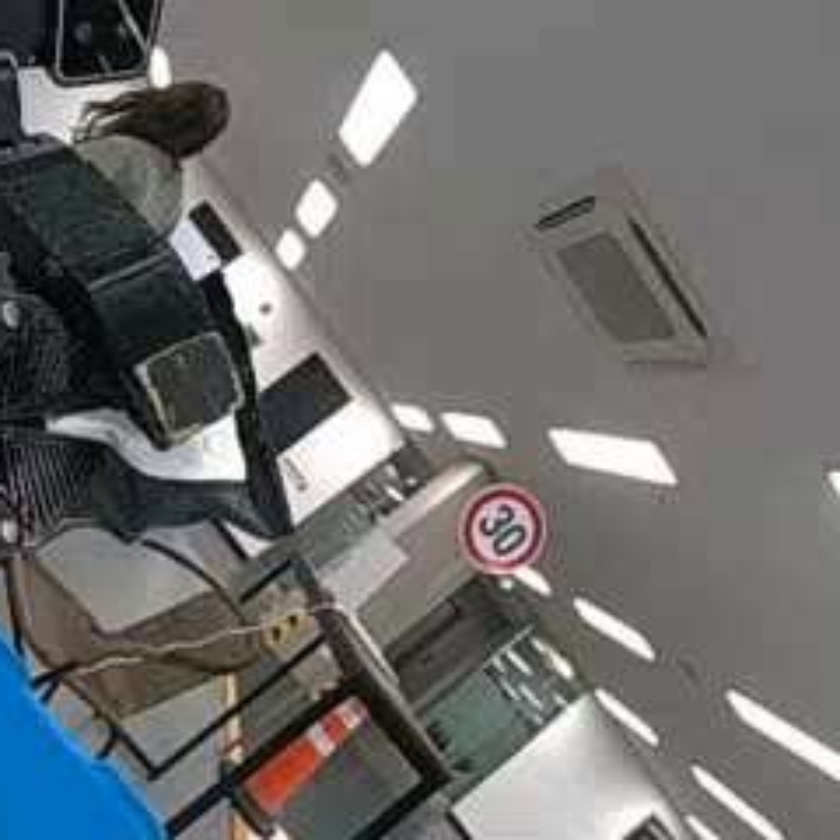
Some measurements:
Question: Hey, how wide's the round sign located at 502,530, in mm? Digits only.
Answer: 416

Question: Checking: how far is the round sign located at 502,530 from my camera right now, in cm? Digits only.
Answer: 380.4

